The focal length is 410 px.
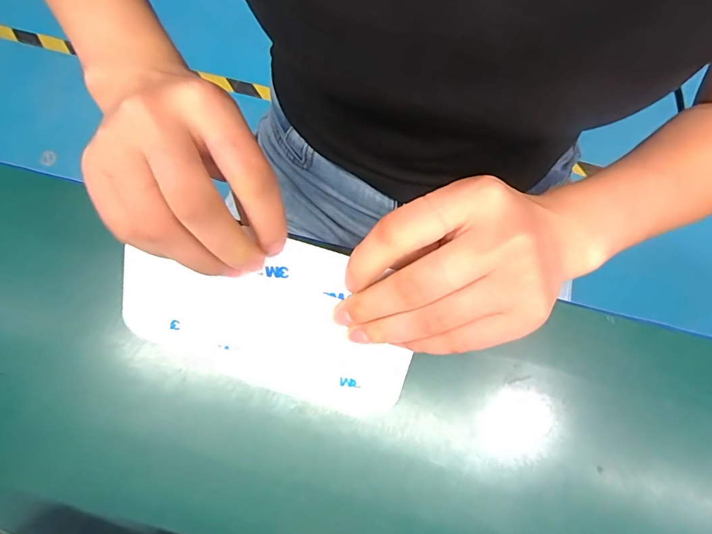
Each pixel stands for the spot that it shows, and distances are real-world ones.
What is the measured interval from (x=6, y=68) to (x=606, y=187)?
152.7 centimetres

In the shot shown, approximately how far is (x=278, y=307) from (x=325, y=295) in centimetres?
2.8

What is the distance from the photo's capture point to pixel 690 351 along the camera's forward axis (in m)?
0.43

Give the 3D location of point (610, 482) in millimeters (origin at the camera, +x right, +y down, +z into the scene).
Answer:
(276, 234, 439)

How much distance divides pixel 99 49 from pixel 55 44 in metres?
1.31

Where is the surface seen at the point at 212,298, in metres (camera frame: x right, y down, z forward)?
(-0.078, 0.017, 0.223)

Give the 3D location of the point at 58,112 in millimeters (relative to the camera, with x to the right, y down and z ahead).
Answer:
(-828, -430, 1169)

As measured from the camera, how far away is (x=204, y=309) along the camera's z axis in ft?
0.74

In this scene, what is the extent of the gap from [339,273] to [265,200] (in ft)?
0.17

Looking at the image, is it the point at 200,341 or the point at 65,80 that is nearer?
the point at 200,341

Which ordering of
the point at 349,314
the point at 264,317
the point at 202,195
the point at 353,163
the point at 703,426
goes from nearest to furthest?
the point at 202,195 → the point at 349,314 → the point at 264,317 → the point at 353,163 → the point at 703,426

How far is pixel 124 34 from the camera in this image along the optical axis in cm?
22.1

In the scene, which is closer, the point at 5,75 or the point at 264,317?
the point at 264,317

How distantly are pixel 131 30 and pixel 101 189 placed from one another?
10.4 centimetres

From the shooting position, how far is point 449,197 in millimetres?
169

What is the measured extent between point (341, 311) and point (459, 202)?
0.260 feet

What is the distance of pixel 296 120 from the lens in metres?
0.35

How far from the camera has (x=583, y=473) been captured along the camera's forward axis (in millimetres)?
459

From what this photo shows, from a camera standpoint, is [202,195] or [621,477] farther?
[621,477]

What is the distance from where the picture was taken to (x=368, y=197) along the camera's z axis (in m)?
0.36

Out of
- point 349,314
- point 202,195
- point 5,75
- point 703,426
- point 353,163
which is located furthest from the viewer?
point 5,75

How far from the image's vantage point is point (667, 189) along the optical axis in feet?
0.76

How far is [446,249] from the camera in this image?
0.559 ft
